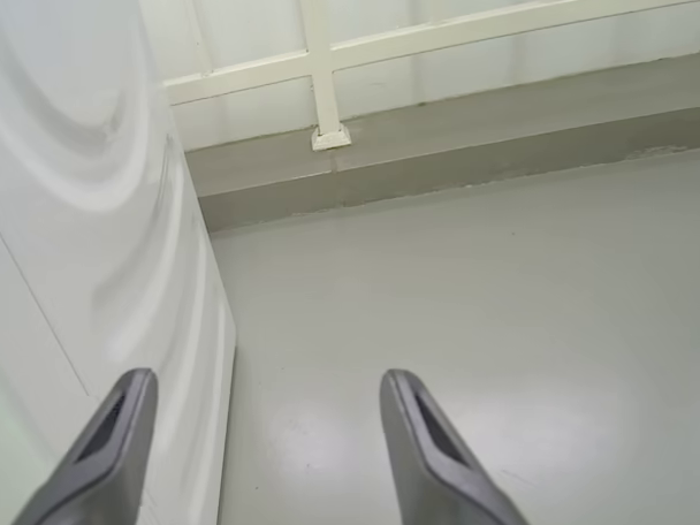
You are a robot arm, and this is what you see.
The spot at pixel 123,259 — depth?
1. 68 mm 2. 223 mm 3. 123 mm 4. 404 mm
4
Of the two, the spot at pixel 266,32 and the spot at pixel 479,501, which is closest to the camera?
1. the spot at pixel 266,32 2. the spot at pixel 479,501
2
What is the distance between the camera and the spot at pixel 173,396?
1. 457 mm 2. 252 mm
1
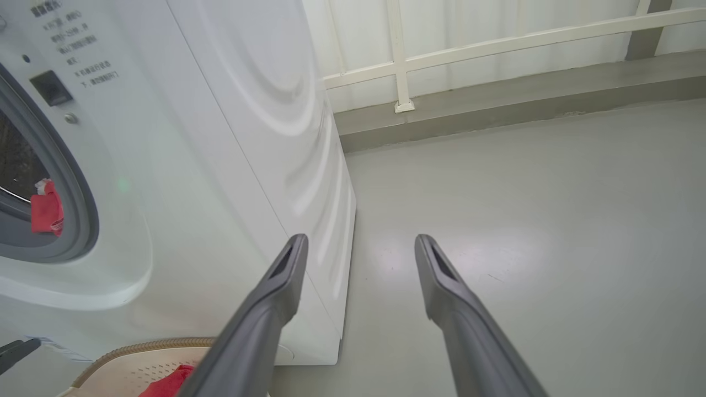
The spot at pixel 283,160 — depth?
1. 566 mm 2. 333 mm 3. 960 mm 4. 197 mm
2
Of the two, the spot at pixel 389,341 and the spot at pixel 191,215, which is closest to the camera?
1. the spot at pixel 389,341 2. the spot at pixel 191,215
2
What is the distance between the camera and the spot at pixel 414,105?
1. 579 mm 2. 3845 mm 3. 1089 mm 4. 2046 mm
3
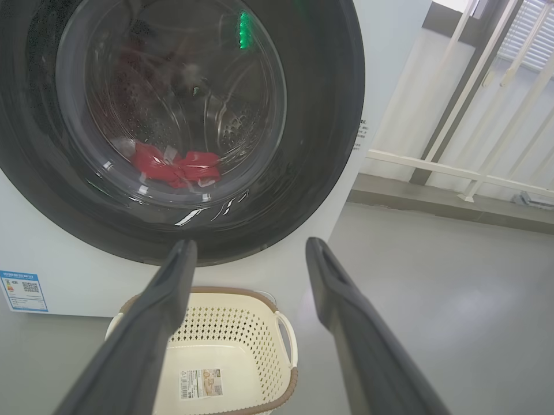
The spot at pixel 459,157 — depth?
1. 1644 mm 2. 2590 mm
1
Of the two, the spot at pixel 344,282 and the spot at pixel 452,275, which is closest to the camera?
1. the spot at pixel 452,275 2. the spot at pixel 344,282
2
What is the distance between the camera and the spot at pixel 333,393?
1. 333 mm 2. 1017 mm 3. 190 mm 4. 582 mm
4
